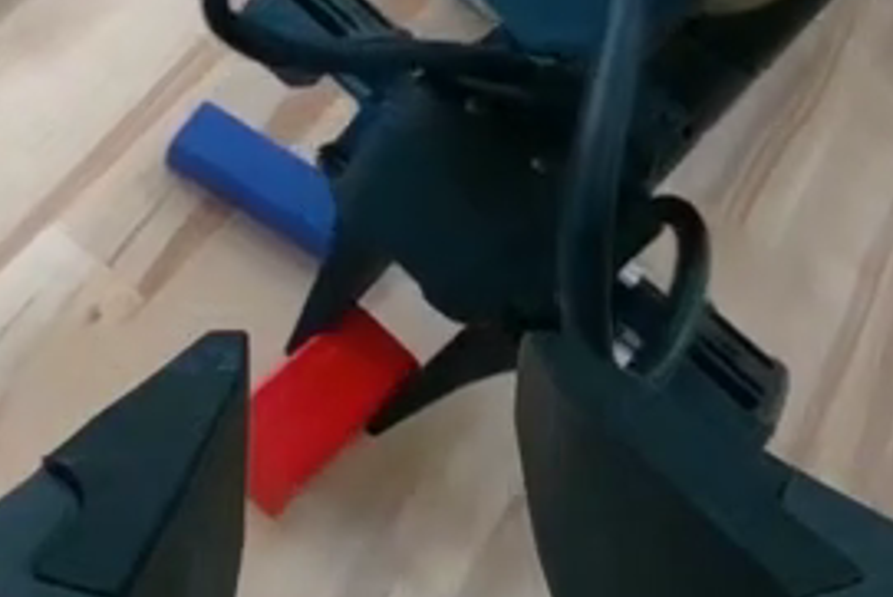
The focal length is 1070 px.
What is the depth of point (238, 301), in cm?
36.7
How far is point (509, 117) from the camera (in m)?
0.235
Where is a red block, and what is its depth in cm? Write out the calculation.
Position in the image: (337, 377)
Opposite edges: (277, 373), (347, 443)
Size in the image = sqrt((347 - 277)^2 + (443 - 373)^2) = 99 px
Physical size ≈ 3.0 cm
Distance from the camera = focal length * physical size / size in the image = 1070 * 3.0 / 99 = 32.4 cm
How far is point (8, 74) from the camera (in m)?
0.391
